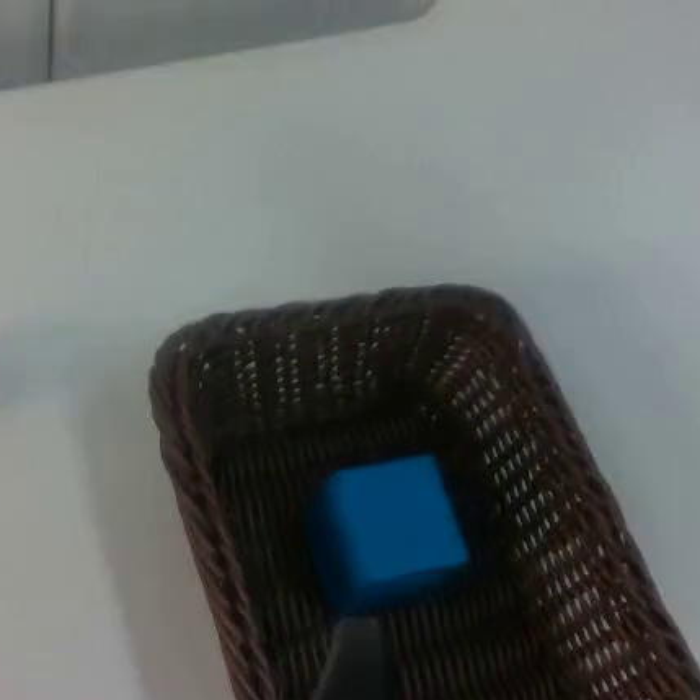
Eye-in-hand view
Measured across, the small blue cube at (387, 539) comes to 65 mm.
